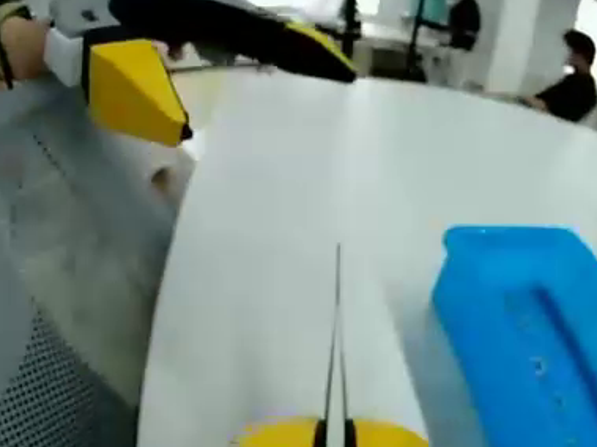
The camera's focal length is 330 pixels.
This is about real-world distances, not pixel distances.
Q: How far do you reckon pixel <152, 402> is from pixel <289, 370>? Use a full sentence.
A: A string stretched from pixel <152, 402> to pixel <289, 370> would measure 7.6 cm.
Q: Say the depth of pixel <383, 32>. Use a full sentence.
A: The range from the camera to pixel <383, 32> is 201.4 cm.
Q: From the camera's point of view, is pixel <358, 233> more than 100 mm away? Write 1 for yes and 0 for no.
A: 1
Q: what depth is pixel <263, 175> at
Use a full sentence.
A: The estimated depth of pixel <263, 175> from the camera is 31.9 cm.
